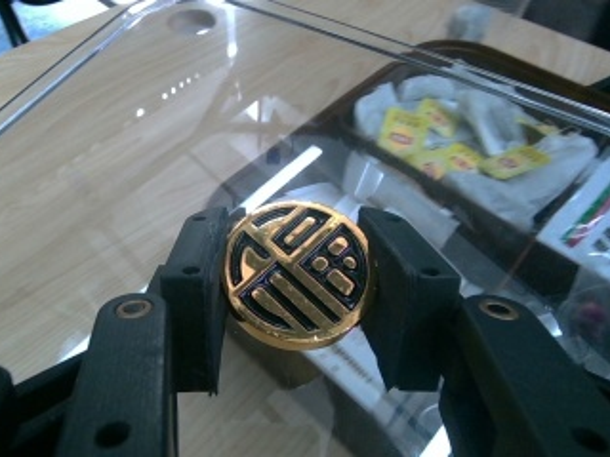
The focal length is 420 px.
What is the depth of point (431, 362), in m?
0.077
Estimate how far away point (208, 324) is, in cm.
7.7
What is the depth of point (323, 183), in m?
0.260
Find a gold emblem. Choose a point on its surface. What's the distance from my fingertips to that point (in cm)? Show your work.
Where the fingertips would meet: at (288, 256), depth ≈ 11.4 cm
Gold emblem: at (296, 269), depth ≈ 9.3 cm
Forward = object depth - fingertip depth = 9.3 - 11.4 = -2.1 cm
Right of the fingertips ≈ 0.0 cm
Down from the fingertips ≈ 0.2 cm
Total distance = √(forward² + right² + down²) = √((-2.1)² + 0.0² + 0.2²) = 2.1 cm
